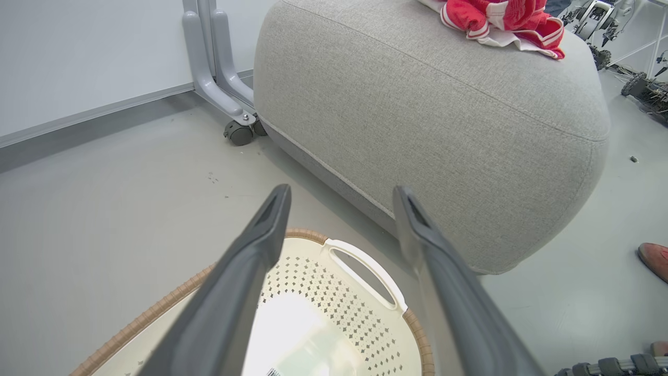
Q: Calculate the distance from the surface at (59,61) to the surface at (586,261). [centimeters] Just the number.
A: 115.1
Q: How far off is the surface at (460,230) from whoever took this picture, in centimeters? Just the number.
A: 33.7
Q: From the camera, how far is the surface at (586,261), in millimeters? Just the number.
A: 575
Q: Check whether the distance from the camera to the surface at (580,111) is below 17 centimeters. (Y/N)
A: N.
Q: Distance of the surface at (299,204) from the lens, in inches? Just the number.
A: 20.7
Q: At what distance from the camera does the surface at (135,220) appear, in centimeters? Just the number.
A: 43.2
